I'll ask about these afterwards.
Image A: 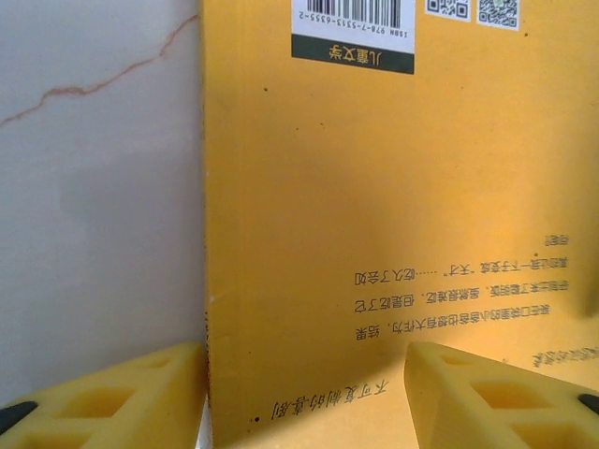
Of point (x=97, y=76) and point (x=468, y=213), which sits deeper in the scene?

Point (x=468, y=213).

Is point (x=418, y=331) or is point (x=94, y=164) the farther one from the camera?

Point (x=418, y=331).

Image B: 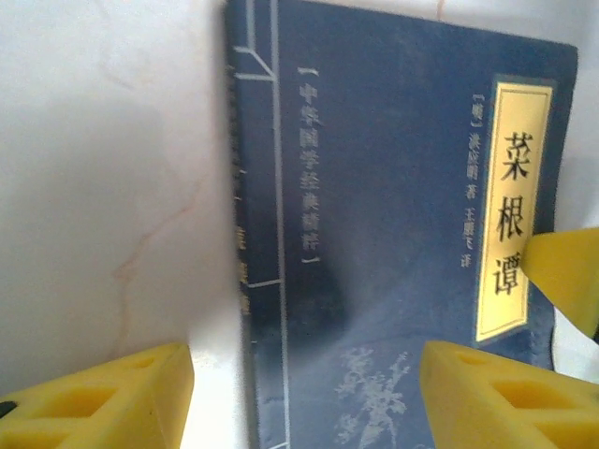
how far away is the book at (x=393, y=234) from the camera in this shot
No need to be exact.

Approximately 11 cm.

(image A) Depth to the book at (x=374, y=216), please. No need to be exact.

Approximately 10 cm.

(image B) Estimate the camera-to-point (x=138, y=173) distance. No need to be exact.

Approximately 8 cm.

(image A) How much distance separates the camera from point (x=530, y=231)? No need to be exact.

Approximately 11 cm.

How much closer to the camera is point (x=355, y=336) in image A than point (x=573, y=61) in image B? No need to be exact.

4 cm.

